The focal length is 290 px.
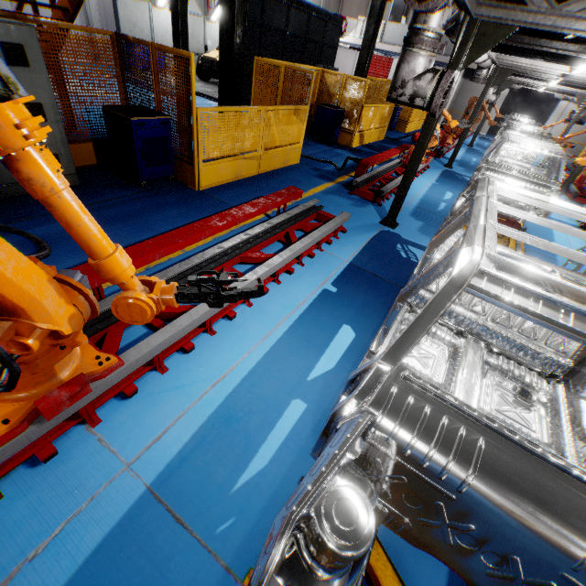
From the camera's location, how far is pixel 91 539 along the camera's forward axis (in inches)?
73.0

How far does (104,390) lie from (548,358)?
4215 mm

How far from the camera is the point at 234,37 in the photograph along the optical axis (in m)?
6.23

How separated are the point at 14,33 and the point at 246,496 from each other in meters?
6.24

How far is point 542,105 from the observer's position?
27672 mm

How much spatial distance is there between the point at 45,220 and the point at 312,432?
15.9 feet

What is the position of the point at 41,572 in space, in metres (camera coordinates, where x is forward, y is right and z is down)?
(1.71, -1.47, 1.64)

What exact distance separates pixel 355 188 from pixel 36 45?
619cm

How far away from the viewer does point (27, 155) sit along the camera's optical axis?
4.08 ft

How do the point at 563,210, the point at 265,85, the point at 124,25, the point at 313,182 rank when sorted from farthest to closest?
the point at 124,25, the point at 265,85, the point at 313,182, the point at 563,210

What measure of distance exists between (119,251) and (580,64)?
10180 mm

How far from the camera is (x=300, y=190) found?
543 cm

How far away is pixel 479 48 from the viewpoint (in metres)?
4.52

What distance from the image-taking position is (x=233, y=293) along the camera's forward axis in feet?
6.20

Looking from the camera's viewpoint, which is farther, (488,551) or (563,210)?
(563,210)

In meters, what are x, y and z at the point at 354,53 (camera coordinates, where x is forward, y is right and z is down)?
(33.75, 7.12, -27.58)

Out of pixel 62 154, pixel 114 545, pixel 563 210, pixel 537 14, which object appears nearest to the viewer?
pixel 114 545

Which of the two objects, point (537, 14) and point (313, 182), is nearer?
point (537, 14)

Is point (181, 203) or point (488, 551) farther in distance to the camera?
point (181, 203)

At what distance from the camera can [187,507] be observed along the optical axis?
2.06 m

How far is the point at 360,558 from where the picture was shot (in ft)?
4.77

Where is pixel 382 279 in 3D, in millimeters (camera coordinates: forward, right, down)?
(4762, 1451, -216)

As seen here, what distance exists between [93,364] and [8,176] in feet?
14.3
